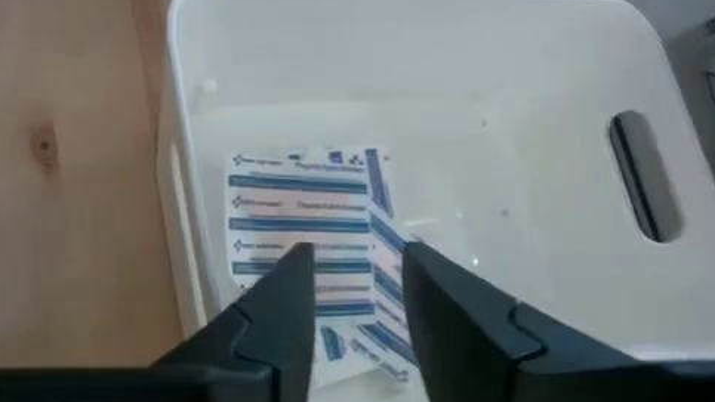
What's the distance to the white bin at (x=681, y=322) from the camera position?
19.2 cm
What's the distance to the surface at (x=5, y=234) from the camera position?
14.2 cm
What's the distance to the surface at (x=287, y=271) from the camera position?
8.8 cm
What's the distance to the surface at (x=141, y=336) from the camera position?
15.5 cm
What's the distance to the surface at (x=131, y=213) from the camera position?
16.2 cm
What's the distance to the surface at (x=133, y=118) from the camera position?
16.9 cm
